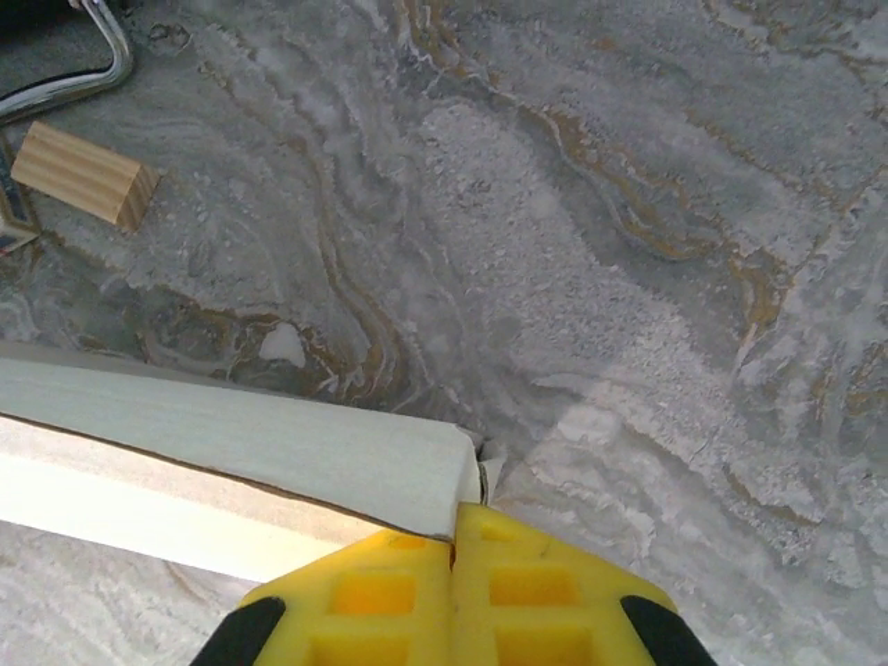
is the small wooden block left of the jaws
yes
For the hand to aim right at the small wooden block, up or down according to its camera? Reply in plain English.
To aim directly at the small wooden block, the end effector must shift, in its own camera frame, up.
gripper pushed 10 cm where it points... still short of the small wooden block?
yes
